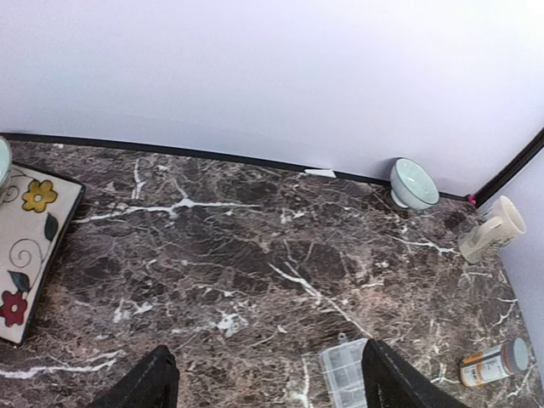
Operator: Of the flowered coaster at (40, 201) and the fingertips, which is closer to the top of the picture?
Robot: The flowered coaster at (40, 201) is nearer the top of the picture than the fingertips.
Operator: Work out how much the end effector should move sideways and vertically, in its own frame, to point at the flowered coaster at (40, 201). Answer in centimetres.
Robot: Go 27.4 centimetres to the left and 2.3 centimetres down.
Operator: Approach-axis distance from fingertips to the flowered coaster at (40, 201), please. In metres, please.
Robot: The flowered coaster at (40, 201): 0.193 metres.
